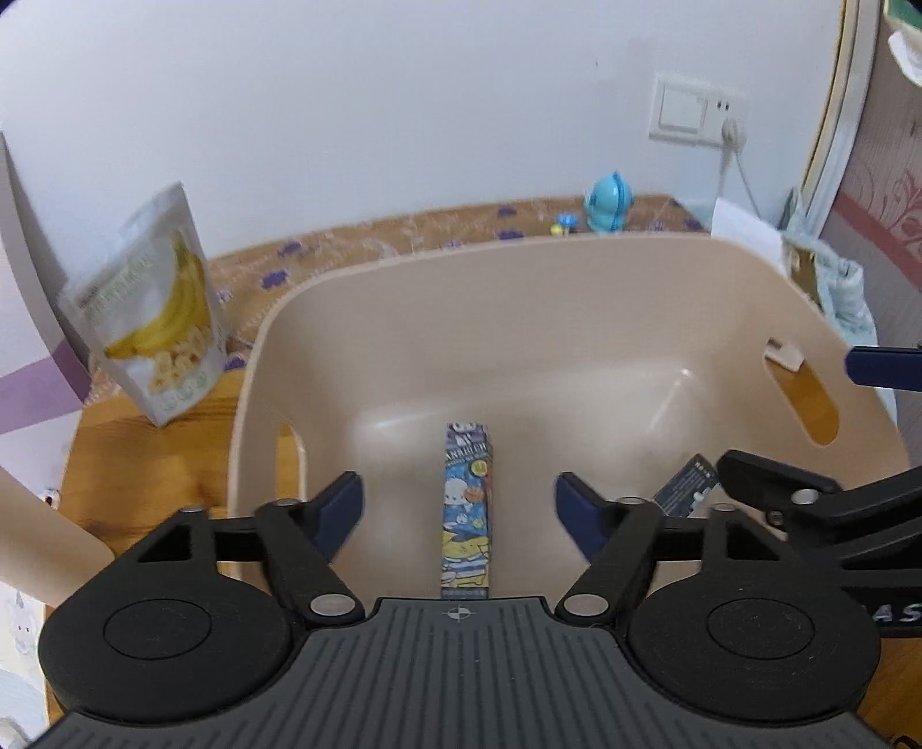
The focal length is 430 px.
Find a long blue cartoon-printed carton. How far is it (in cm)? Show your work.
Pixel: (465, 511)
Opposite edges: (442, 510), (488, 511)
Span in pixels = sqrt((488 - 442)^2 + (511 - 510)^2) = 46 px
Real span ≈ 2.5 cm
Depth = focal length * real span / span in pixels = 430 * 2.5 / 46 = 23.4 cm
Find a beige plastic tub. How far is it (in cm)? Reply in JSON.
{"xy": [519, 277], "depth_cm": 23.1}
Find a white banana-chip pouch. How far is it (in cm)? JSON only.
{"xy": [153, 310], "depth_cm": 24.3}
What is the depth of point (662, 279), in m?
0.249
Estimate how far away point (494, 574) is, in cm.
22.2
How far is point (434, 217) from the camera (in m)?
0.467
